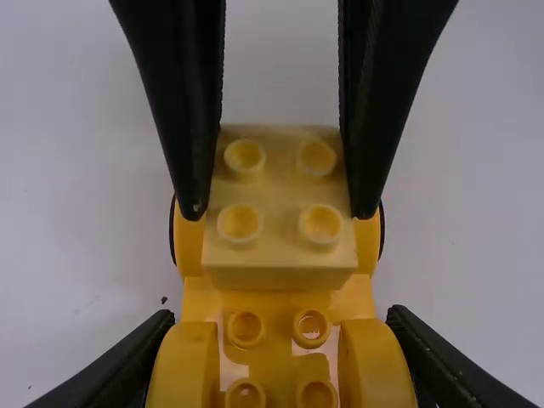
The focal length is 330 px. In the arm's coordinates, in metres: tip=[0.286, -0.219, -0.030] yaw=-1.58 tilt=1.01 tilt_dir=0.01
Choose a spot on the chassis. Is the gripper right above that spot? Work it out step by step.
Chassis: at (287, 374)
Where the gripper would land: (281, 327)
Offset right in the picture ~ 0.001 m
Offset up in the picture ~ -0.013 m
Picture right, in the arm's axes = (cos(yaw), sin(yaw)) = (cos(-1.58), sin(-1.58)) = (-0.009, -1.000)
Picture up, in the arm's axes = (-sin(yaw), cos(yaw)) = (1.000, -0.009)
Move = offset right * picture right + offset up * picture up = 0.001 * (-0.009, -1.000) + (-0.013) * (1.000, -0.009) = (-0.013, -0.001) m
New position = tip + move = (0.286, -0.219) + (-0.013, -0.001) = (0.273, -0.220) m
Length of the move = sqrt((-0.013)**2 + (-0.001)**2) = 0.013 m
Lined up (within 0.02 m)? 0.013 < 0.02, so yes
